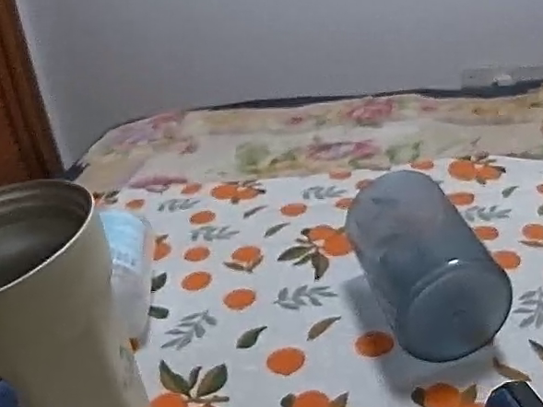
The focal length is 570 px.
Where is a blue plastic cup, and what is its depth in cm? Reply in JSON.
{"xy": [430, 268], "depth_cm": 25.5}
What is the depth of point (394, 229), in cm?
28.8
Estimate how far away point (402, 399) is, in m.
0.258
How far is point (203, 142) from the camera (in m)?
1.359
